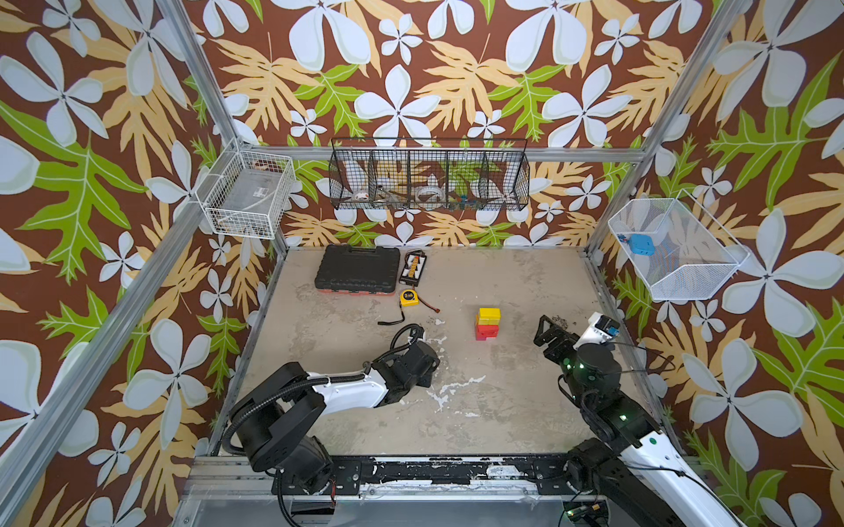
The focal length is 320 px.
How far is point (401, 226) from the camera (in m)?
1.192
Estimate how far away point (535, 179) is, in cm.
103.6
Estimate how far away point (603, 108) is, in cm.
86.4
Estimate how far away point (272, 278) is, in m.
1.189
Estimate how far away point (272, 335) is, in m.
1.019
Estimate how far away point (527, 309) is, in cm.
106.3
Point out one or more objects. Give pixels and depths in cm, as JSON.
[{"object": "white wire basket", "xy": [246, 193], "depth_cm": 86.9}, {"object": "white mesh basket", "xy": [680, 252], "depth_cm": 83.0}, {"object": "yellow tape measure", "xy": [409, 297], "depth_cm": 106.1}, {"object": "black tool case", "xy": [348, 269], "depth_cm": 110.5}, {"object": "blue object in basket", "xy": [640, 243], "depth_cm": 87.8}, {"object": "black wire basket", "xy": [409, 173], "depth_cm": 98.6}]
